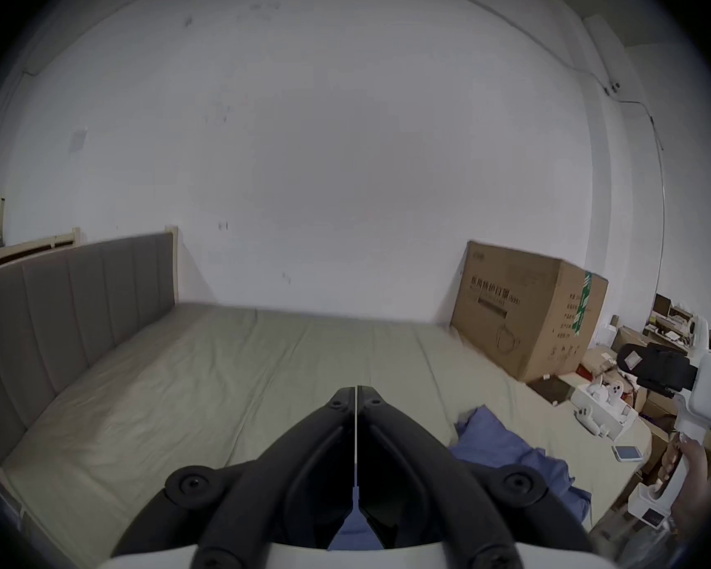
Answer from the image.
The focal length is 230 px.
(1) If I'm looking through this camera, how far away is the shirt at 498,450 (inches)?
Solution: 15.9 inches
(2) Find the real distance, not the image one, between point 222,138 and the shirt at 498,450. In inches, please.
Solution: 61.1 inches
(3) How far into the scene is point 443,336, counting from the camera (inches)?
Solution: 42.9 inches
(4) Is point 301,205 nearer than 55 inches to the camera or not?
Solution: yes
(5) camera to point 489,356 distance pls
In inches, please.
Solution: 36.5 inches
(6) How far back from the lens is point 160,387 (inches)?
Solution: 16.9 inches
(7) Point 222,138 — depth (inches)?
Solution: 34.4 inches
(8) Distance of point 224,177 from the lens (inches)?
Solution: 36.4 inches
